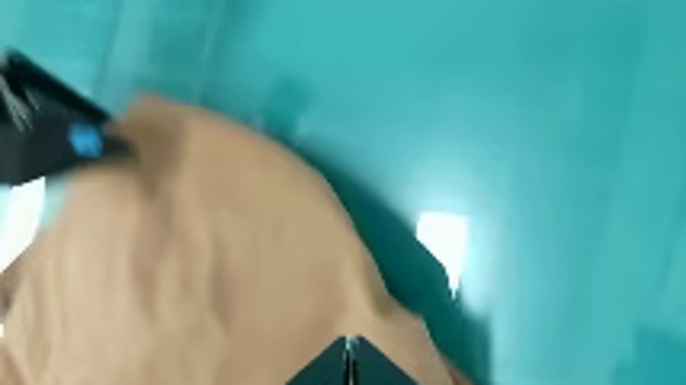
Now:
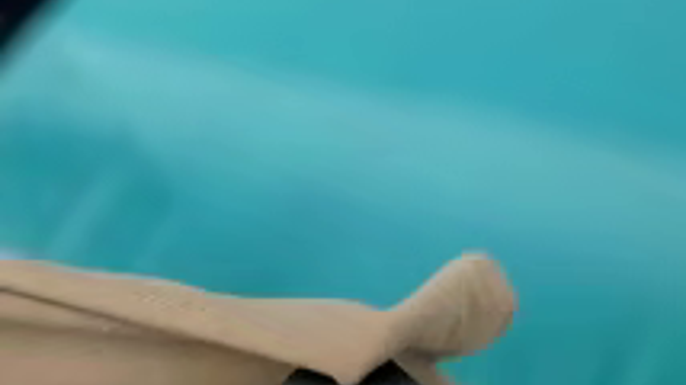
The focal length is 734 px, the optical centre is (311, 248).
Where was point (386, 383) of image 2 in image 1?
on the gripper
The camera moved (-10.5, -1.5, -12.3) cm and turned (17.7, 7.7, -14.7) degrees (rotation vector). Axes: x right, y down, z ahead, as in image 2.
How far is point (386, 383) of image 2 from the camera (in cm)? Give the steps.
In image 1: it moves with the camera, so can't triangulate
Estimated depth ≈ 14.0 cm
